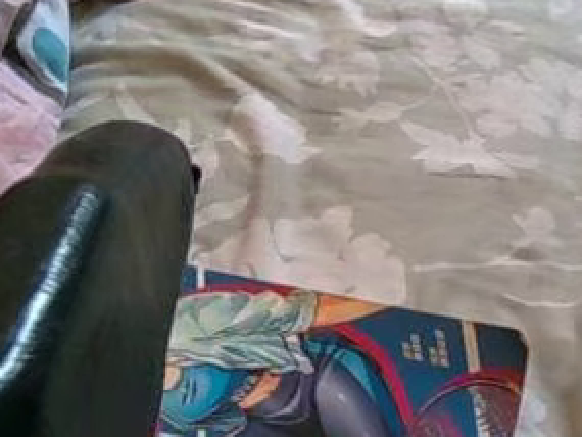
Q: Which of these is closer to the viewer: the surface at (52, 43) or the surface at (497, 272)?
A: the surface at (497, 272)
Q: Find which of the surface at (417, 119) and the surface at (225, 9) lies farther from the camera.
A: the surface at (225, 9)
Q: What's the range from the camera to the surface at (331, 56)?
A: 480 millimeters
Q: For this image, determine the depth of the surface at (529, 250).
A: 376 millimeters
